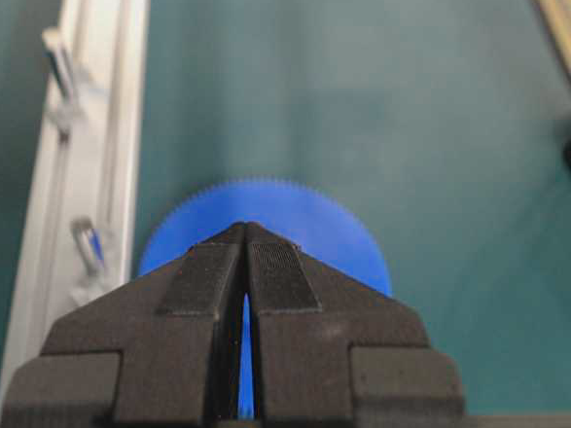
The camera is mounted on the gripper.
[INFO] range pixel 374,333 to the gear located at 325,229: 318 mm
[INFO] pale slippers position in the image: not found
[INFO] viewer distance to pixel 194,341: 94 mm
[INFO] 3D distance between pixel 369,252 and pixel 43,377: 329 mm
